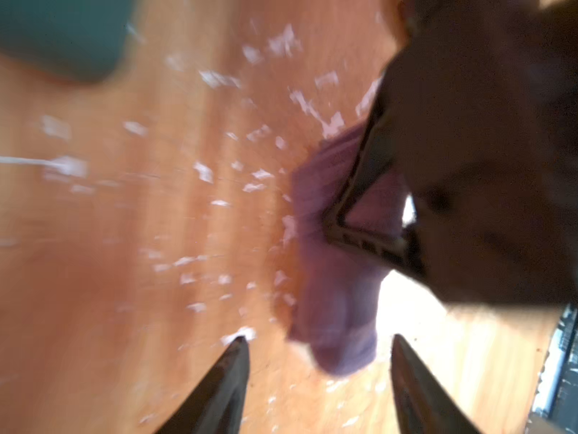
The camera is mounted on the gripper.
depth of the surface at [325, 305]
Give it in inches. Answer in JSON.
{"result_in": 4.4}
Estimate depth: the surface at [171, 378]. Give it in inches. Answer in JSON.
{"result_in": 6.7}
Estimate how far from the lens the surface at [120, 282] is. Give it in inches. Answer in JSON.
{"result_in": 6.4}
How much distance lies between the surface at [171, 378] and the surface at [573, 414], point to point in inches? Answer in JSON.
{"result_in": 12.2}
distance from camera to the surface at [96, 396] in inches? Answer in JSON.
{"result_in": 6.8}
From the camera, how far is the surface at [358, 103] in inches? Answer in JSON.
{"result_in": 5.8}
